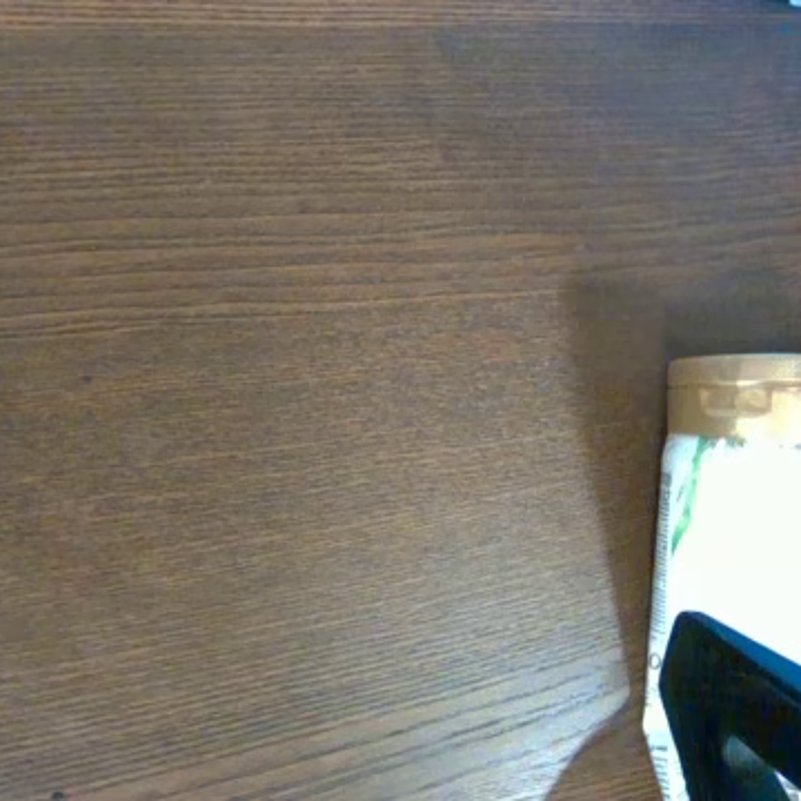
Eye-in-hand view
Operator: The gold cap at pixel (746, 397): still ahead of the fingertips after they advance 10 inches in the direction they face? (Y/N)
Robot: N
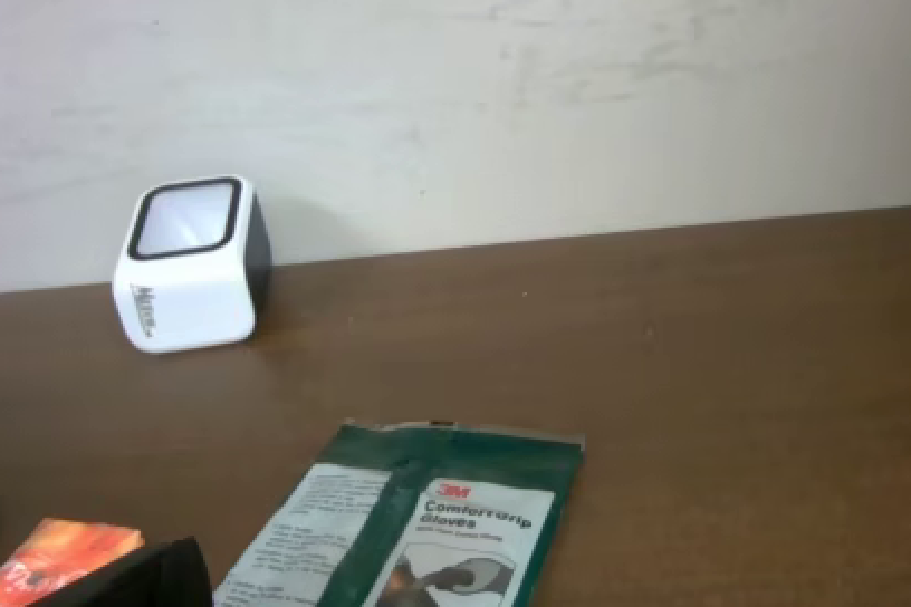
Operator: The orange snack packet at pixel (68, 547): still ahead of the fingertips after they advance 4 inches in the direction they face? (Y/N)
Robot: Y
